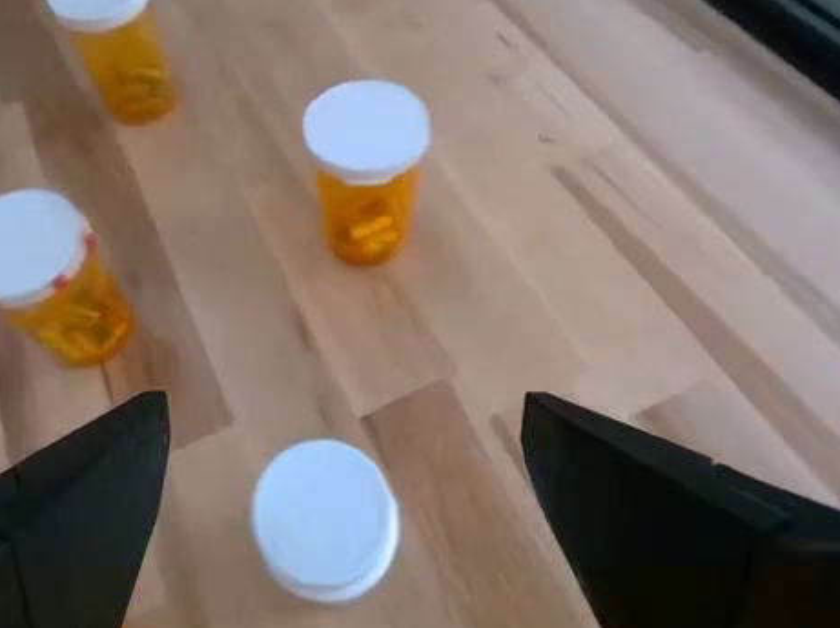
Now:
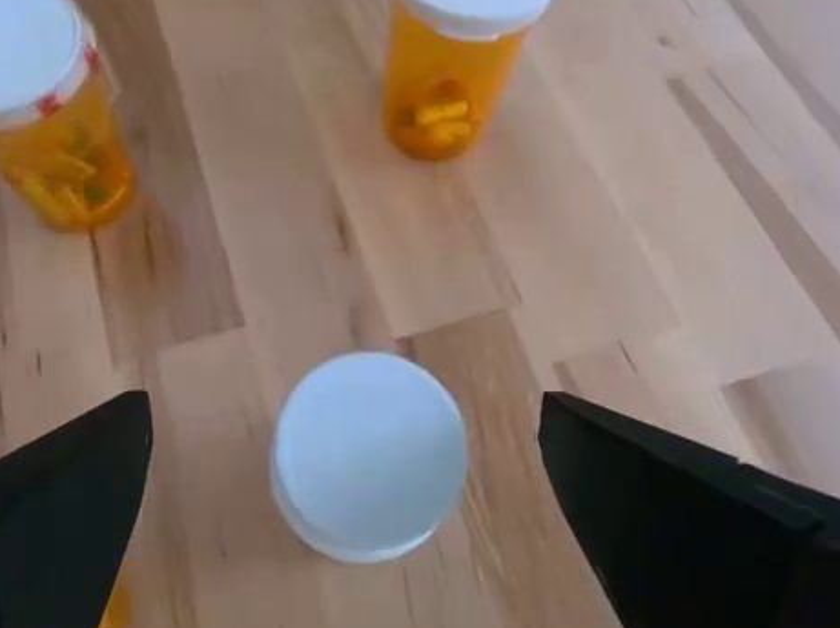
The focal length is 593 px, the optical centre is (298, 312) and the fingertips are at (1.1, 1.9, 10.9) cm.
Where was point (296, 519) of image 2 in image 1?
[285, 579]
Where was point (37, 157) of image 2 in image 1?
[53, 316]
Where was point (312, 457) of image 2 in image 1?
[281, 523]
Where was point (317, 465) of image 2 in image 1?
[285, 528]
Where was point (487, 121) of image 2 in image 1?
[408, 226]
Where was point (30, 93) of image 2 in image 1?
[45, 278]
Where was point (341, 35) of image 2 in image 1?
[281, 167]
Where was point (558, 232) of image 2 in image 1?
[479, 307]
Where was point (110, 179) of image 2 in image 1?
[112, 321]
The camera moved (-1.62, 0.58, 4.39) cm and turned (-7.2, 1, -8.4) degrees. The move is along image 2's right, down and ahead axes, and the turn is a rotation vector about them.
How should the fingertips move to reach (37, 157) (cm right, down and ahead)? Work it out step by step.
Match in image 1: (53, 316)
Lens distortion: small
Without the rotation = (53, 316) rotated by (7.2, -1, 8.4) degrees = (46, 204)
Disparity in y = 204 - 157 = 47 px
Pixels from centre = 204 - 312 = -108 px
Depth = (focal length * move down - pixels from centre * move ahead) / disparity = (593 * 0.58 - (-108) * 4.39) / 47 = (343.94 - (-474.12)) / 47 = 818.06 / 47 = 17.4 cm
Right of the camera = (x - centre x) * depth / focal length = (37 - 298) * 17.4 / 593 = -7.7 cm
Down from the camera = (y - centre y) * depth / focal length = (157 - 312) * 17.4 / 593 = -4.5 cm
Offset = (right, down, depth) - fingertips = (-7.7, -4.5, 17.4) - (1.1, 1.9, 10.9) = (-8.8, -6.4, 6.5) cm
Is that point where the fingertips would close? no
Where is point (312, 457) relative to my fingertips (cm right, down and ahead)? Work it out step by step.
Match in image 1: (281, 523)
Lens distortion: small
Without the rotation = (281, 523) rotated by (7.2, -1, 8.4) degrees = (247, 437)
Disparity in x = 247 - 312 = -65 px
Pixels from centre = 247 - 298 = -51 px
Depth = (focal length * move right - pixels from centre * move ahead) / disparity = (593 * (-1.62) - (-51) * 4.39) / (-65) = (-960.66 - (-223.89)) / (-65) = -736.77 / (-65) = 11.3 cm
Right of the camera = (x - centre x) * depth / focal length = (312 - 298) * 11.3 / 593 = 0.3 cm
Down from the camera = (y - centre y) * depth / focal length = (457 - 312) * 11.3 / 593 = 2.8 cm
Offset = (right, down, depth) - fingertips = (0.3, 2.8, 11.3) - (1.1, 1.9, 10.9) = (-0.8, 0.9, 0.4) cm
Is that point where the fingertips would close? maybe
